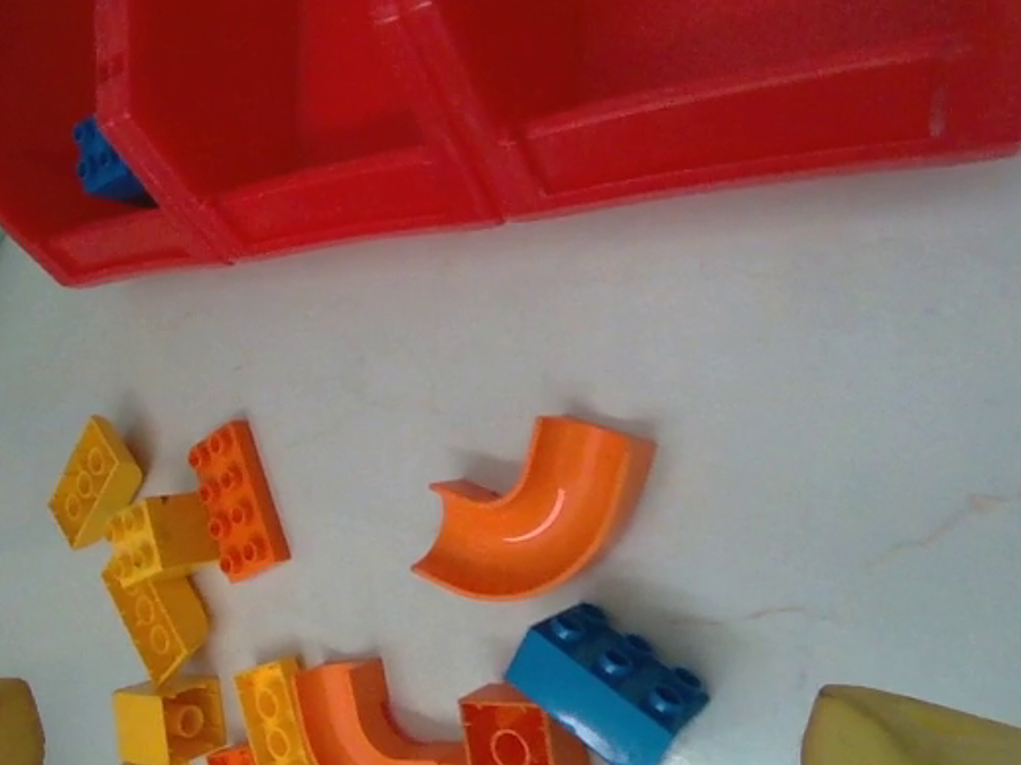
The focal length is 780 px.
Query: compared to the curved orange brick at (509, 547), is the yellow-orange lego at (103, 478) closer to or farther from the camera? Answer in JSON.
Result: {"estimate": "farther"}
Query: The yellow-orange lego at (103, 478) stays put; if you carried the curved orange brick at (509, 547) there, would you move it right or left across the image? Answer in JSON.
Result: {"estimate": "left"}
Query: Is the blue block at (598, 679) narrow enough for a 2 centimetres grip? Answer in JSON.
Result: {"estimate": false}
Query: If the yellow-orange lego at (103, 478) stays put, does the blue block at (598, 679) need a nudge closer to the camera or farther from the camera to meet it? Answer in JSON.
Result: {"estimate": "farther"}
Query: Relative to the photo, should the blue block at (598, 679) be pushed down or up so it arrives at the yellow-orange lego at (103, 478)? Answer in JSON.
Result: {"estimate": "up"}
